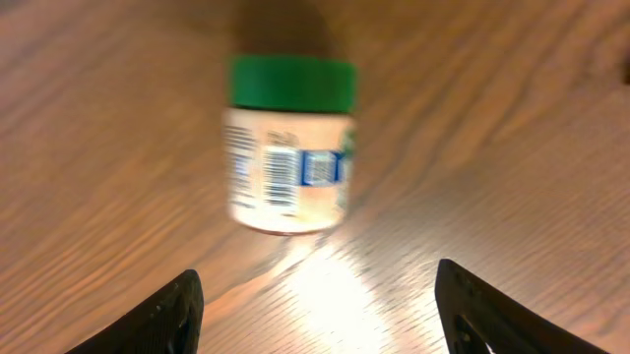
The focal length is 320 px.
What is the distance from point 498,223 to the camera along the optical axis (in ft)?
0.731

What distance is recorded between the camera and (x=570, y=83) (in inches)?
7.87

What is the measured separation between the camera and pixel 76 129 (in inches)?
8.26

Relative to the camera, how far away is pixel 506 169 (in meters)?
0.213

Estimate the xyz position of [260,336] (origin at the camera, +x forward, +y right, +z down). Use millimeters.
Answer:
(247, -40, 126)

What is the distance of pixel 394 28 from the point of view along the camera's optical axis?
0.193m

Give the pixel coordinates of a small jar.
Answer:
(288,147)

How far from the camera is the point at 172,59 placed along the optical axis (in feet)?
0.652

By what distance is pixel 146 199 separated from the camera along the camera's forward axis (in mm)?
221

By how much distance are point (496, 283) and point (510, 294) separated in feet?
0.048

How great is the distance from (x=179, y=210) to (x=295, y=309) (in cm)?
11.2

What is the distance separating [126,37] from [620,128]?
32.1 centimetres

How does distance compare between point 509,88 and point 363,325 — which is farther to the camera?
point 363,325

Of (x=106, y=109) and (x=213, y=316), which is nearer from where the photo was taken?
(x=106, y=109)

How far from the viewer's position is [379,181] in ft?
0.710

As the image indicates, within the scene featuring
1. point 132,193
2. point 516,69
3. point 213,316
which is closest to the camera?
point 516,69

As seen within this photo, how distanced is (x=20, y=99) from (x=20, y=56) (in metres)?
0.027

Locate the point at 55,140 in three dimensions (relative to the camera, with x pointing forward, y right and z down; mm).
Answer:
(212, -172, -24)
